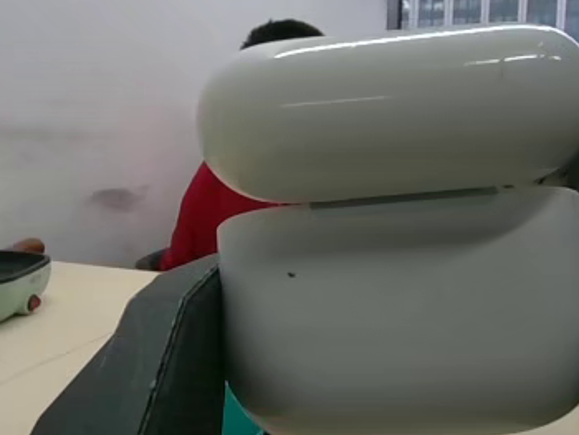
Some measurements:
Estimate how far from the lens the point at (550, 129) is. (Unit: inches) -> 3.1 inches
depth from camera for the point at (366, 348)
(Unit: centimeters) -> 8.5 centimeters
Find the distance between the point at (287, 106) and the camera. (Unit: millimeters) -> 79 millimeters
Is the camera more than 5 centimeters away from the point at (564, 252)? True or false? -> true
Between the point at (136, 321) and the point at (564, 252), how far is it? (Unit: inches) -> 2.2 inches
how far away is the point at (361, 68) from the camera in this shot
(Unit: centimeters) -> 7.8 centimeters
